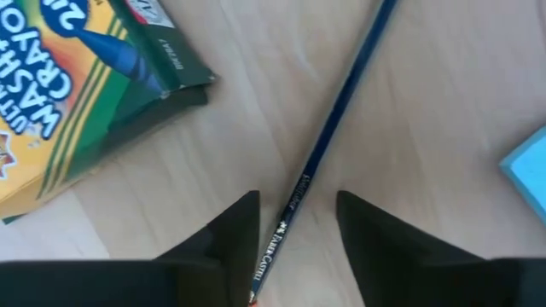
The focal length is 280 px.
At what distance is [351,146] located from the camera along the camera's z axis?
10.1cm

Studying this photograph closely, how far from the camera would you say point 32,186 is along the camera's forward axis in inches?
3.59

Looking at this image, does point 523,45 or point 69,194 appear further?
point 69,194

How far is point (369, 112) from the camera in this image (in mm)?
98

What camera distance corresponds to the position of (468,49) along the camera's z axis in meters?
0.09

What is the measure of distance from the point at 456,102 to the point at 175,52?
9.4 cm

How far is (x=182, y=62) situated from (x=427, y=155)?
89mm

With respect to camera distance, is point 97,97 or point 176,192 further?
point 176,192

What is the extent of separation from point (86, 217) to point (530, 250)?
182mm

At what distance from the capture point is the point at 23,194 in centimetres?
9.3

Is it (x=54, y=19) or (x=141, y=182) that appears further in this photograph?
(x=141, y=182)

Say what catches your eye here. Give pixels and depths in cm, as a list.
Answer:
- crayon box [77,94]: 8.1 cm
- blue pencil [342,111]: 9.8 cm

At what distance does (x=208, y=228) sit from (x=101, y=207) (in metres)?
0.07

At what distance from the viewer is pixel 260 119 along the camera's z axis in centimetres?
10.3

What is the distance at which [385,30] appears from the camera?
0.09m

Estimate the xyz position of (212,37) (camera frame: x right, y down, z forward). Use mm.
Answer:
(-22, -42, 98)

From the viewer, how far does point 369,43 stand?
0.302 ft

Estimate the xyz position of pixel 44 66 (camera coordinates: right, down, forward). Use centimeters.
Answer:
(-6.8, -2.6, 8.1)
